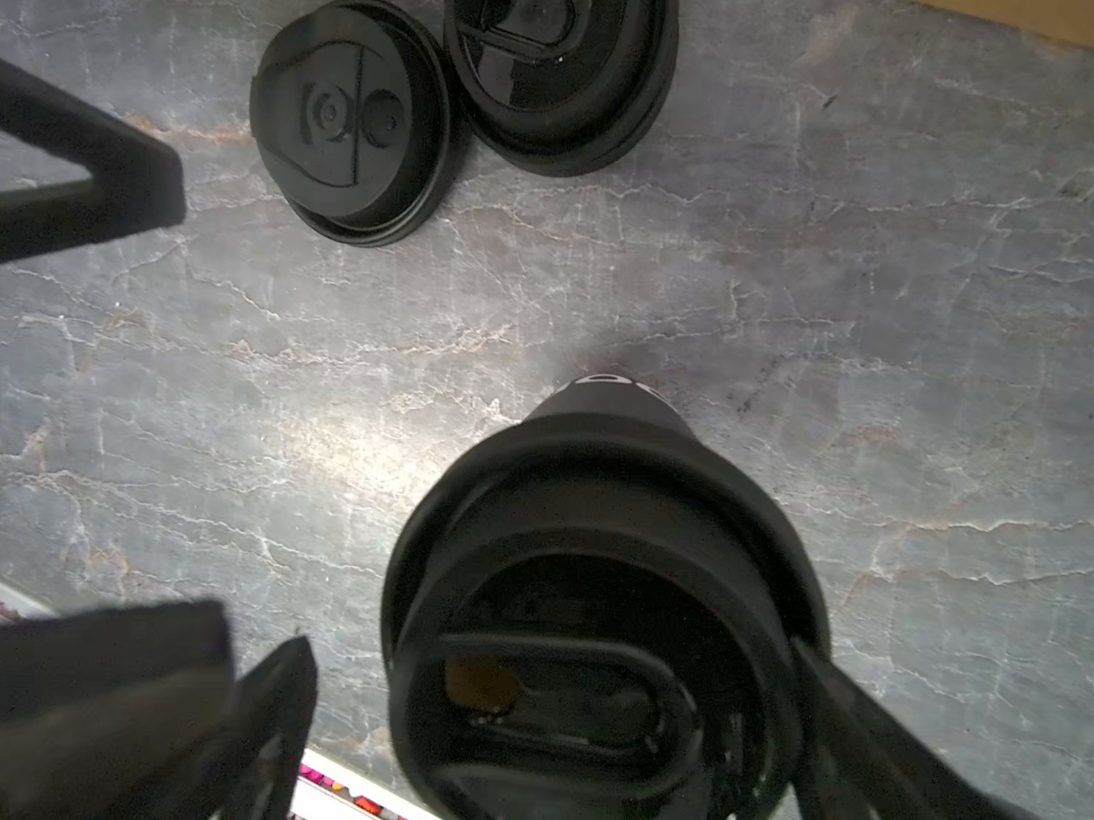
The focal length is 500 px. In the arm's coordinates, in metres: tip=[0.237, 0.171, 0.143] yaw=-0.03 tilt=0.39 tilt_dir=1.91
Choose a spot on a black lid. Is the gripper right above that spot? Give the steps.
Black lid: at (592, 649)
Where the gripper would land: (537, 669)
Offset right in the picture ≈ 0.010 m
Offset up in the picture ≈ 0.009 m
Picture right, in the arm's axes = (cos(yaw), sin(yaw)) = (cos(-0.03), sin(-0.03)) = (1.000, -0.030)
Picture up, in the arm's axes = (-sin(yaw), cos(yaw)) = (0.030, 1.000)
Move = offset right * picture right + offset up * picture up = 0.010 * (1.000, -0.030) + 0.009 * (0.030, 1.000) = (0.010, 0.009) m
Target = tip + move = (0.237, 0.171) + (0.010, 0.009) = (0.247, 0.180) m
Distance to move = sqrt(0.010^2 + 0.009^2) = 0.013 m
Lined up (within 0.02 m)? 0.013 < 0.02, so yes
